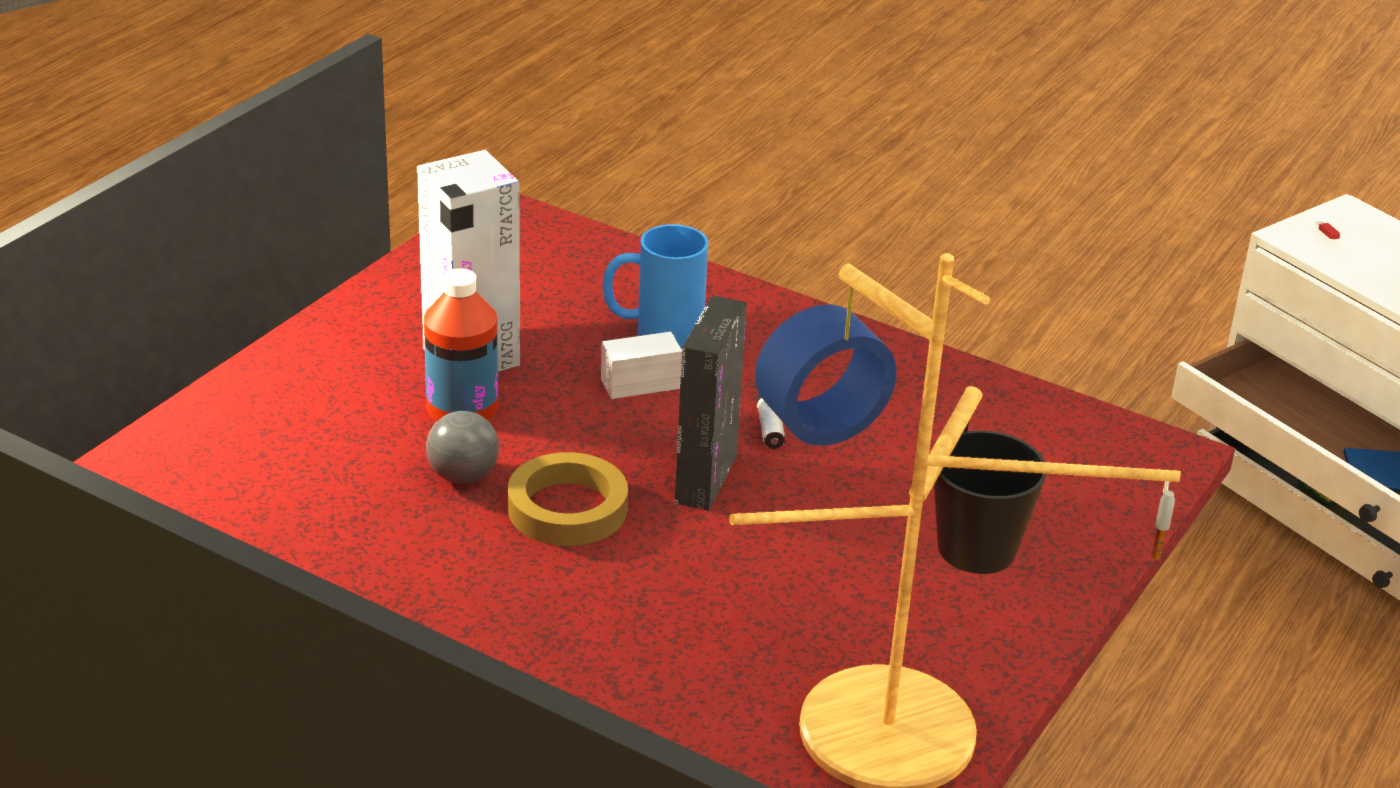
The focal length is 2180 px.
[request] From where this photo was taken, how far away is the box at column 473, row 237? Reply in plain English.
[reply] Somewhere near 2.05 m.
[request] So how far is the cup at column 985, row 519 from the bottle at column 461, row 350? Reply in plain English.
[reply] Best guess: 0.60 m.
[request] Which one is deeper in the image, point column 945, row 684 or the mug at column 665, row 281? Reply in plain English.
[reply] The farther one is the mug at column 665, row 281.
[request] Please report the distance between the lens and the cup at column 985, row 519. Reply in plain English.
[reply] Roughly 1.62 m from the viewpoint.
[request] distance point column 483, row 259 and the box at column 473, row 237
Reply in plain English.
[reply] Just about 0.03 m.
